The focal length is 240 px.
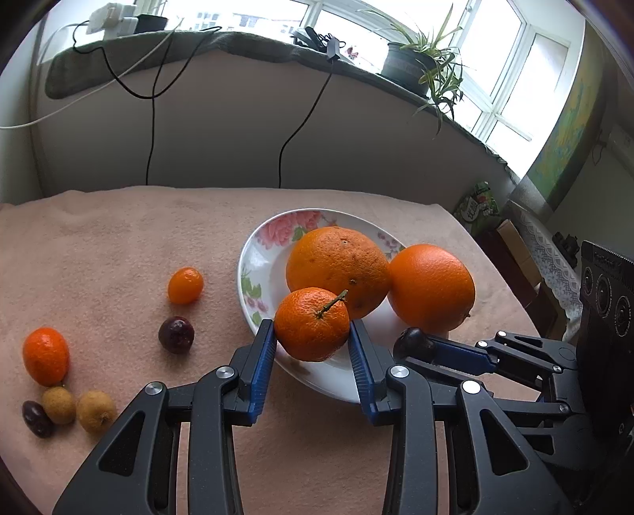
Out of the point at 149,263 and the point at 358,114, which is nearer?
the point at 149,263

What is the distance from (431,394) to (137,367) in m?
0.158

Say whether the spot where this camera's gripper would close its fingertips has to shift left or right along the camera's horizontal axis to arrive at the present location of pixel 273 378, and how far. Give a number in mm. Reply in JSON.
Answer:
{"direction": "left", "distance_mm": 24}

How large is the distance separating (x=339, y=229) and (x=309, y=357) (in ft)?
0.310

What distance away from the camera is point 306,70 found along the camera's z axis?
0.296m

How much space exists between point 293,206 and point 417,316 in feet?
0.611

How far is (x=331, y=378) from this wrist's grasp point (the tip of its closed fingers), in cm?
3.4

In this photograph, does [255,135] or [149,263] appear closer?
[149,263]

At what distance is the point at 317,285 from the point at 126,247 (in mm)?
164

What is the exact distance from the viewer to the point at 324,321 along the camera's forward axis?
0.104 m

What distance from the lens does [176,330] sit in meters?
0.125

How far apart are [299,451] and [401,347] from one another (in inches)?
3.44

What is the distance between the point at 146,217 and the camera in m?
0.193

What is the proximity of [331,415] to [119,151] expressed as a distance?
44.0 cm

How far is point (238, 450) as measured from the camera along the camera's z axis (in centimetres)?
10.2

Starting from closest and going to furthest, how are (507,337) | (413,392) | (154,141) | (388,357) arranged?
(413,392), (388,357), (507,337), (154,141)

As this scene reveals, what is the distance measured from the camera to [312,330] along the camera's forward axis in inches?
4.01

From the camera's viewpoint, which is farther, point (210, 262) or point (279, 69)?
point (279, 69)

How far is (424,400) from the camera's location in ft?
0.201

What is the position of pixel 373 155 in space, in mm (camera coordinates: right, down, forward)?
(129, -228, 468)

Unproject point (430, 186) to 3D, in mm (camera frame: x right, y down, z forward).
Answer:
(337, -221, 614)

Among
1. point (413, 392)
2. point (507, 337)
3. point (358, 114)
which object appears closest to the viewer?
point (413, 392)

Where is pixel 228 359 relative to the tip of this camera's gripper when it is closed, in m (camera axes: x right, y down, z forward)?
(-0.054, 0.027, 0.011)

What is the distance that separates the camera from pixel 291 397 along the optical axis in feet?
0.446

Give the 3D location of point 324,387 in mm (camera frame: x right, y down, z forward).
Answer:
(7, 67, 119)

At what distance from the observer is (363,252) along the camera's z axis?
155 millimetres

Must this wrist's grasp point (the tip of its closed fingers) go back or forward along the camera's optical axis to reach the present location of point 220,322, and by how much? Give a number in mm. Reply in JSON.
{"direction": "forward", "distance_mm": 26}
